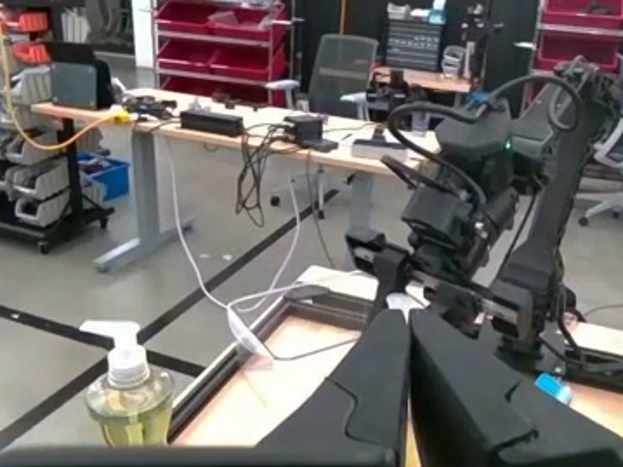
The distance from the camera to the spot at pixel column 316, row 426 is 0.06 m.
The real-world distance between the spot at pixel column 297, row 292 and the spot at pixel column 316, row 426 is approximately 0.89 m.
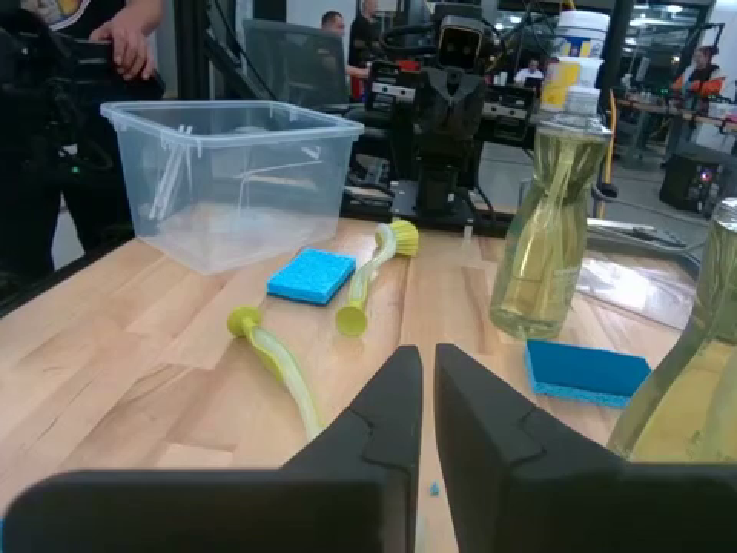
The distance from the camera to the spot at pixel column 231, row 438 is 0.32 m.
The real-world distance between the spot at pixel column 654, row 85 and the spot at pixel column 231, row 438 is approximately 6.19 m.
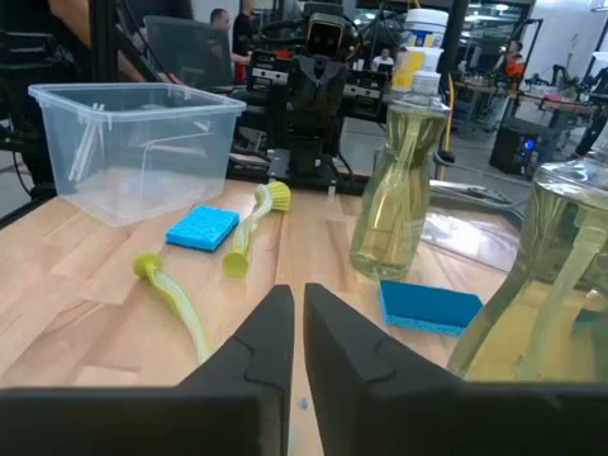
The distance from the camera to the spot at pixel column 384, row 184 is 0.46 m.
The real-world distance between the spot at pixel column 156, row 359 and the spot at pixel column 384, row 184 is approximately 0.29 m.
